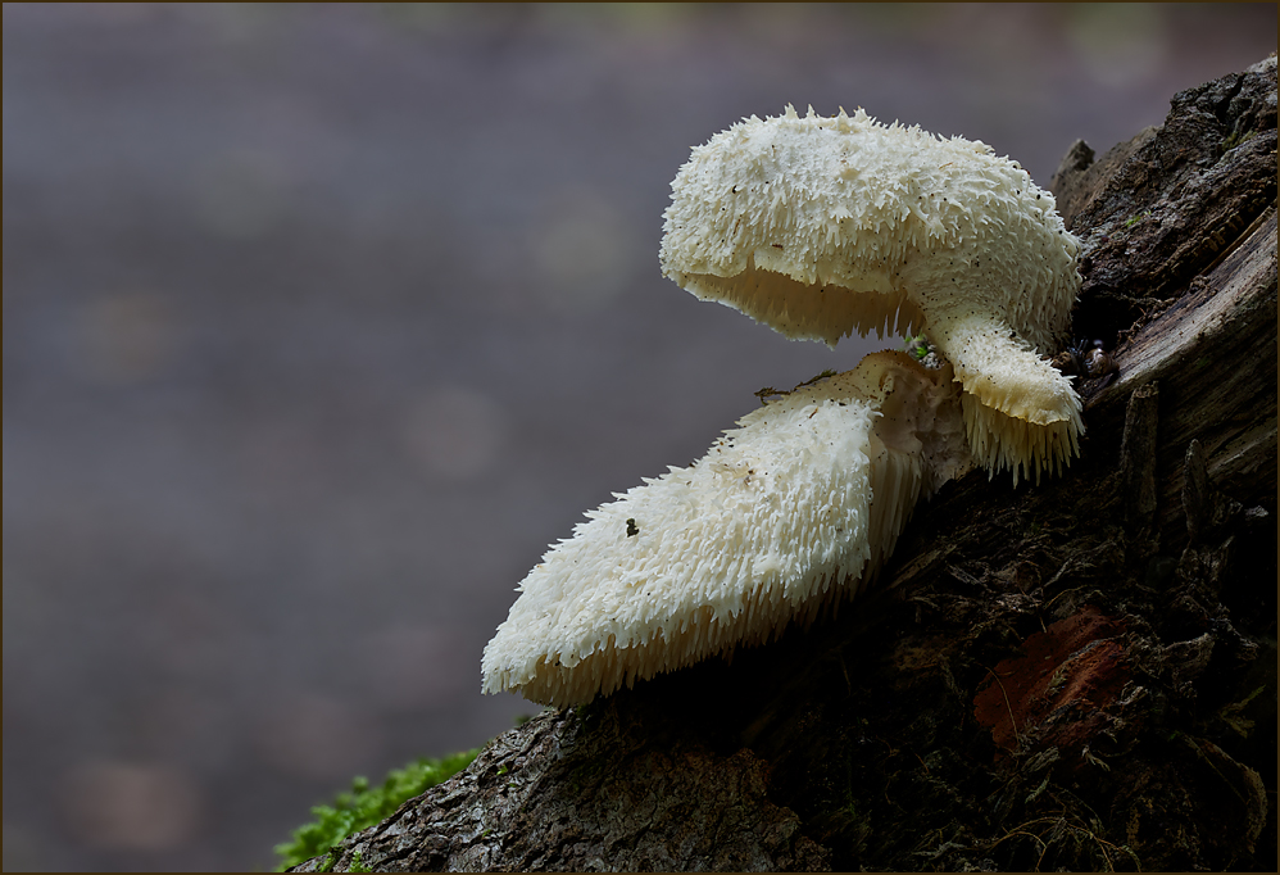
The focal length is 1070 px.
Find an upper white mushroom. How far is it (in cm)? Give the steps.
Location: (890, 261)
Edges: (694, 153), (1079, 403)
Apparent size = sqrt((1079 - 694)^2 + (403 - 153)^2) = 459 px
Real size: about 7.6 cm
Distance from the camera = focal length * real size / apparent size = 1070 * 7.6 / 459 = 17.7 cm
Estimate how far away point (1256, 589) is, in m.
0.170
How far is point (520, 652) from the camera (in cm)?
16.9
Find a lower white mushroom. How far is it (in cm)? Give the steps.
Location: (736, 534)
Edges: (486, 688), (956, 399)
Apparent size = sqrt((956 - 486)^2 + (688 - 399)^2) = 552 px
Real size: about 8.8 cm
Distance from the camera = focal length * real size / apparent size = 1070 * 8.8 / 552 = 17.1 cm
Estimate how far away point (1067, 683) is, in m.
0.171
